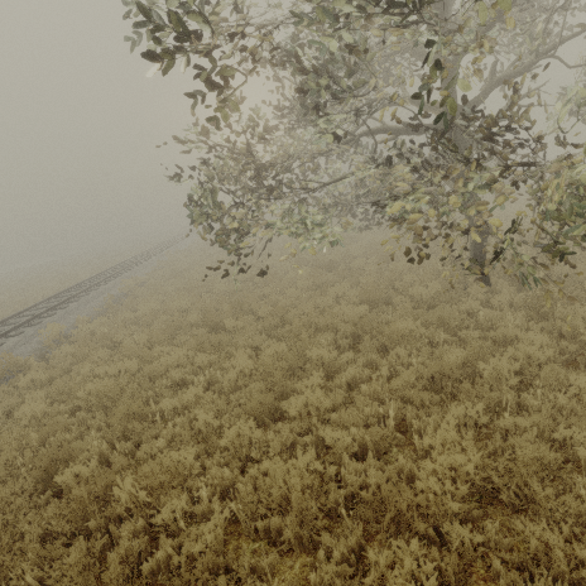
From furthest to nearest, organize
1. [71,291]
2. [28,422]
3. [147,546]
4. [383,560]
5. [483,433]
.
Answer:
[71,291], [28,422], [483,433], [147,546], [383,560]

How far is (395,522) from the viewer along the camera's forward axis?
3997 mm

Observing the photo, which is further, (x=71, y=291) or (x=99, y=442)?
(x=71, y=291)

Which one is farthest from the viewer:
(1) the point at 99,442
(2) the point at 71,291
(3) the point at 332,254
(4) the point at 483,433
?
(2) the point at 71,291

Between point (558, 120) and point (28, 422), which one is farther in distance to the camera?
point (28, 422)

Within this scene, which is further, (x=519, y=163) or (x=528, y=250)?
(x=528, y=250)

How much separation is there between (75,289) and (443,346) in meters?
19.6

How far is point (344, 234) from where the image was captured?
2212 cm

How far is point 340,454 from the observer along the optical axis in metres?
5.42

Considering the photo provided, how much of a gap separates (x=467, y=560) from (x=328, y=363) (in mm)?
4189

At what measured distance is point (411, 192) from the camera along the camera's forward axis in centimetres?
691

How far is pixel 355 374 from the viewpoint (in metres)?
7.22

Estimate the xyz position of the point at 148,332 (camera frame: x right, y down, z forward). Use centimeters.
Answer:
(-406, 113, 1138)

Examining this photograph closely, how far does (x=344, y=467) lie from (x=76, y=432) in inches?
192

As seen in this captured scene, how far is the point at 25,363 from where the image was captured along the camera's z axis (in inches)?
428

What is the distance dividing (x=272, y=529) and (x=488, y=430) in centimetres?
319

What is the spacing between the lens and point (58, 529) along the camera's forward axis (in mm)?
4636

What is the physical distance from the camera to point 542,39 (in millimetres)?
8659

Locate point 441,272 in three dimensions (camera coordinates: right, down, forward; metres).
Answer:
(4.29, -0.59, 11.66)

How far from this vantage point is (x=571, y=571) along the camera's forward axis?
138 inches

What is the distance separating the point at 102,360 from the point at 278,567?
27.2 feet

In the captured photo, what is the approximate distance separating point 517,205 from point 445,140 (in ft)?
57.7

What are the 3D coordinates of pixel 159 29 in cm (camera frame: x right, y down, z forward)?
(-128, -252, 389)
